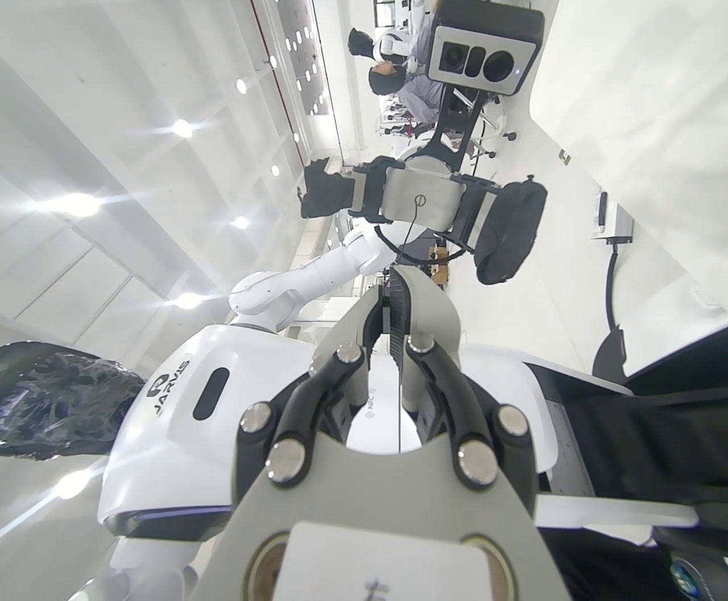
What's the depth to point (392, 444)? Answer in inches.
approximately 12.9 inches
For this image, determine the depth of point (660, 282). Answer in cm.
approximately 88.7 centimeters
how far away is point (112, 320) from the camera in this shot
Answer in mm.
approximately 3512 millimeters
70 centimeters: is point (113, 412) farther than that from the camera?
no
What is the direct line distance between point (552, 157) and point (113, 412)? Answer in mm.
approximately 2091 millimeters
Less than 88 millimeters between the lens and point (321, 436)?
yes
